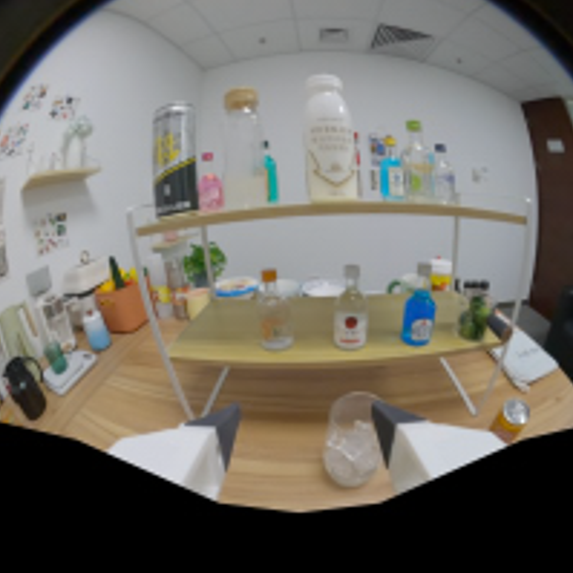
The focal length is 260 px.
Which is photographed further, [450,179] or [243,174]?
[450,179]

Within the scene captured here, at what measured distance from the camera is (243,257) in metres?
2.148

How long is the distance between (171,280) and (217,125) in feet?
5.739

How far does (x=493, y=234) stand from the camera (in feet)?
5.800

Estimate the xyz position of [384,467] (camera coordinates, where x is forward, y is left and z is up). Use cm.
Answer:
(25.9, -13.1, -25.1)

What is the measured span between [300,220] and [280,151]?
0.603 m

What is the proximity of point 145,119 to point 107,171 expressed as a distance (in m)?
0.487

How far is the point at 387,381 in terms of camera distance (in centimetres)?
43.3

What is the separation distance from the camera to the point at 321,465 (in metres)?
0.284

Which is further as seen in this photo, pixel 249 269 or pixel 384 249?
pixel 249 269

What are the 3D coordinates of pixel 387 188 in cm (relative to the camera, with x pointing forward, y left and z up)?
(31.6, -14.0, 13.9)

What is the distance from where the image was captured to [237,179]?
23.8 centimetres

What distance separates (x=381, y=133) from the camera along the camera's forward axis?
1667 mm

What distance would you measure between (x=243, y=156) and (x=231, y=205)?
0.174 feet

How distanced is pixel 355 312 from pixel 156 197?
25.9 centimetres

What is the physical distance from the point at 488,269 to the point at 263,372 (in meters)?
2.479

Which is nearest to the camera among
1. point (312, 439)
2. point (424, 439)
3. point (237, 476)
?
point (424, 439)

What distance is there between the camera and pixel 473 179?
162.4 centimetres

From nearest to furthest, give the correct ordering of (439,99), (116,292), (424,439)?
1. (424,439)
2. (116,292)
3. (439,99)

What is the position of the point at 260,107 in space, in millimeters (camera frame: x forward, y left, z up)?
(1707, 238, 1493)

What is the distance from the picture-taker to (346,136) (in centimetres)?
21.0

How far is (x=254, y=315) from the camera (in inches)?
15.81

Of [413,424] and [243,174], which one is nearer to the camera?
[413,424]
